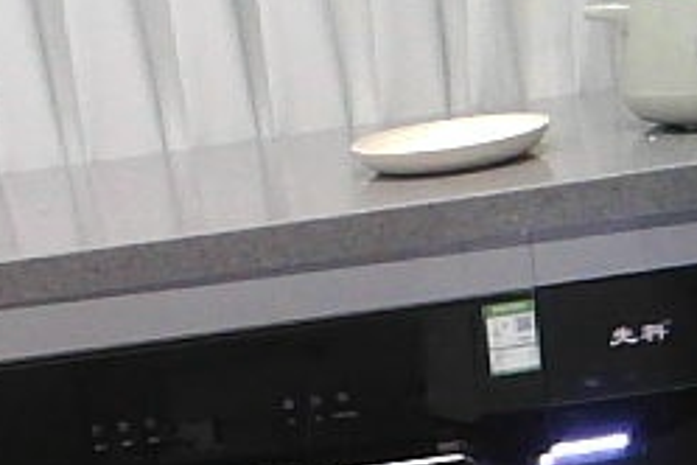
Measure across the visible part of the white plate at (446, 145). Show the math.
Real size ~ 17.2 cm
Endpoints: (361, 160), (543, 129)
Size in pixels = sqrt((543 - 361)**2 + (160 - 129)**2) = 185 px
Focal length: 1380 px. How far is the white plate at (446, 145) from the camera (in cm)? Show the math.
Depth = focal length * real size / size in pixels = 1380 * 17.2 / 185 = 128.3 cm
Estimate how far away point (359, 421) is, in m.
1.237
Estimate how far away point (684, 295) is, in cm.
119.7
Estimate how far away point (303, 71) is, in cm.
176.1
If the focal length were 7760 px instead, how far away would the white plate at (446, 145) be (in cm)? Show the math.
Depth = focal length * real size / size in pixels = 7760 * 17.2 / 185 = 721.5 cm
